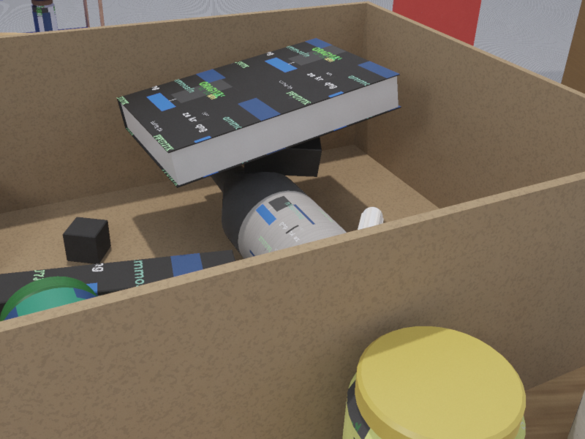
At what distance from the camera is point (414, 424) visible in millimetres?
300

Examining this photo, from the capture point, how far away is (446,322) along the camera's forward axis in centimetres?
39.0

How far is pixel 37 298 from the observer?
0.43 metres

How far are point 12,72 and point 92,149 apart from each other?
4.11 inches

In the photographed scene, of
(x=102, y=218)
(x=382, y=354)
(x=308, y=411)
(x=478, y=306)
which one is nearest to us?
(x=382, y=354)

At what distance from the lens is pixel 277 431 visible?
1.200 ft

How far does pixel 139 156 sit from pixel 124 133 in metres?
0.03

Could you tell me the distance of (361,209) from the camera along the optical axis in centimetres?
67.7

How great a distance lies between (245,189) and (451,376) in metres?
0.28

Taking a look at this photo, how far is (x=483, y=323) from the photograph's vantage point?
40.8cm

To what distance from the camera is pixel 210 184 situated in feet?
2.34

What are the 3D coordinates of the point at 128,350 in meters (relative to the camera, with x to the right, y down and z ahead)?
(-0.071, 0.057, 0.290)

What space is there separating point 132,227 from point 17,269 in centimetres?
11.0

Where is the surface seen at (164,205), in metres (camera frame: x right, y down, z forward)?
(-0.127, -0.014, 0.670)

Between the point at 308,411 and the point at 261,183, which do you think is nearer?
the point at 308,411

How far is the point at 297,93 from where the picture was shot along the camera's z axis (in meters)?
0.56

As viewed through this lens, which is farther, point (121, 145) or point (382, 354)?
point (121, 145)

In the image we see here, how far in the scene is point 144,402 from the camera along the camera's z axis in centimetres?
31.0

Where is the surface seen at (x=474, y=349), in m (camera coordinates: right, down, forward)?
(0.093, 0.066, 0.344)

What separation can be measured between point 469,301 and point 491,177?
243 mm

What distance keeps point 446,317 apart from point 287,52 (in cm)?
35.3

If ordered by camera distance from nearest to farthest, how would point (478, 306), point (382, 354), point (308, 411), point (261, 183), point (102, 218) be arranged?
point (382, 354)
point (308, 411)
point (478, 306)
point (261, 183)
point (102, 218)
